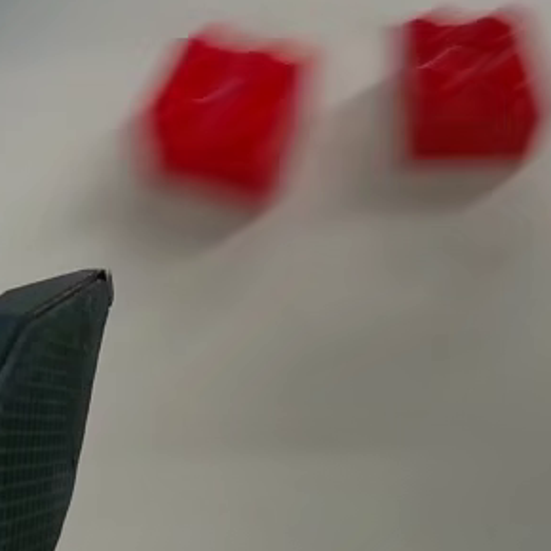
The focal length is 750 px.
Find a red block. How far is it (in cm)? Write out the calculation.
Position in the image: (472, 97)
Edges: (472, 19), (472, 160)
Size in pixels = 160 - 19 = 141 px
Actual size ≈ 3.3 cm
Distance from the camera = focal length · actual size / size in pixels = 750 · 3.3 / 141 = 17.6 cm
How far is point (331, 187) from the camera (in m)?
0.17
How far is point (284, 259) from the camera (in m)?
0.16
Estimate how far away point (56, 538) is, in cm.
7.9
